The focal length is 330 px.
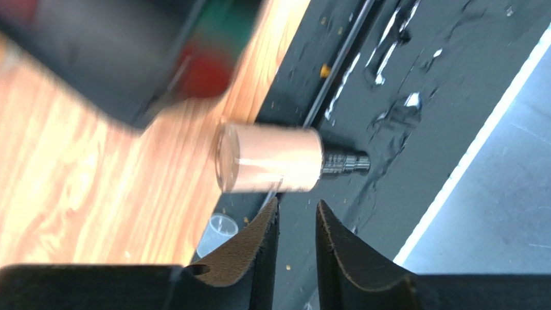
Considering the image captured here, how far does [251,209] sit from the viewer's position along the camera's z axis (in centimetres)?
22.4

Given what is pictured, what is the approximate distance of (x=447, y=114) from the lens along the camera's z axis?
220mm

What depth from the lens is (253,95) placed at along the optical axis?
0.190 m

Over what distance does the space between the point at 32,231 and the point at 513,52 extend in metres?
0.314

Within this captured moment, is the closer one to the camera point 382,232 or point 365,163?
point 365,163

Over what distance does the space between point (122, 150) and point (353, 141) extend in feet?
0.449

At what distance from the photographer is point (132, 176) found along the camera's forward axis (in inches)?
7.58

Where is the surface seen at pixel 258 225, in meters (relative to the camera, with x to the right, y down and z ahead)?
(-0.005, 0.023, 0.109)

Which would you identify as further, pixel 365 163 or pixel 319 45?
pixel 365 163

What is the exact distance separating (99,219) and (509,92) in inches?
11.06

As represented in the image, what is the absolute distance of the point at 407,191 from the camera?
24.0 cm

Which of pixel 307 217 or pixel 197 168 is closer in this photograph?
pixel 197 168

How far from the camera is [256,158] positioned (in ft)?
0.595

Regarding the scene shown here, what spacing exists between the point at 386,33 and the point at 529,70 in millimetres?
118

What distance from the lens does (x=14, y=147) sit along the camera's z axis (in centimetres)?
17.3

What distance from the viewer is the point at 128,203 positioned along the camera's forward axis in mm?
199

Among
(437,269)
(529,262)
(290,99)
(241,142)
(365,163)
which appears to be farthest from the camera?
(529,262)

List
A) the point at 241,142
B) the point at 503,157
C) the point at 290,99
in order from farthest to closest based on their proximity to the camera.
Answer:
the point at 503,157 > the point at 290,99 > the point at 241,142

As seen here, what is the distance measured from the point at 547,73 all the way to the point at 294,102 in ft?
0.612

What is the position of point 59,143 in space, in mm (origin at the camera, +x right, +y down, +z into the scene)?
(-110, -6, 177)

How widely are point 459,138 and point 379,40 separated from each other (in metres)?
0.098

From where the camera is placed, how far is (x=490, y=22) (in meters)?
0.200

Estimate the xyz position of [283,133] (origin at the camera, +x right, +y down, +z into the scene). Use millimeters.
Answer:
(5, -12, 192)
